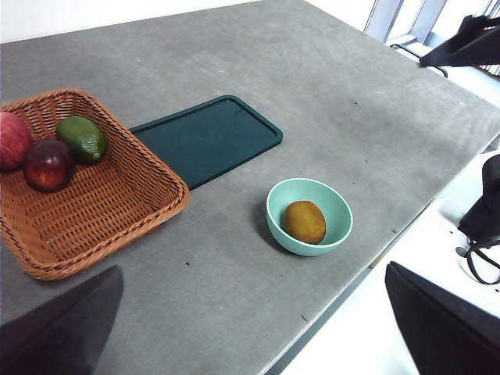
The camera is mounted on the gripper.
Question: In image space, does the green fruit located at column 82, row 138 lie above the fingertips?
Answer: Yes.

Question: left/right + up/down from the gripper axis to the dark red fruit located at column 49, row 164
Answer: It's 257 mm left and 56 mm down in the gripper's frame.

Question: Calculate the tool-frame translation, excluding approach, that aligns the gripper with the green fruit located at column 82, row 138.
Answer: To center the green fruit located at column 82, row 138 on the tool axis, the gripper moves 237 mm left and 35 mm down.

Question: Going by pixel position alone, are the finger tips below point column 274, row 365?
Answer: No.

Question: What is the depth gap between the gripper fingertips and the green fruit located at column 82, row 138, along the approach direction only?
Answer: Around 371 mm to go.

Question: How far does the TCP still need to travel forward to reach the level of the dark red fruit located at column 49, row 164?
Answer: Close to 319 mm.

